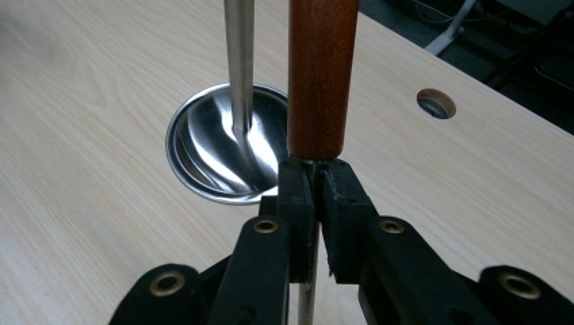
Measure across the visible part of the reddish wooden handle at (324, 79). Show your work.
Real span ≈ 1.8 cm
Edge pixels: (289, 78), (350, 80)
Span in the image = √((350 − 289)² + (80 − 78)²) = 61 px
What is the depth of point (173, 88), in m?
0.326
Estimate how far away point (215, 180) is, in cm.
26.9
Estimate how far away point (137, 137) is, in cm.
28.8
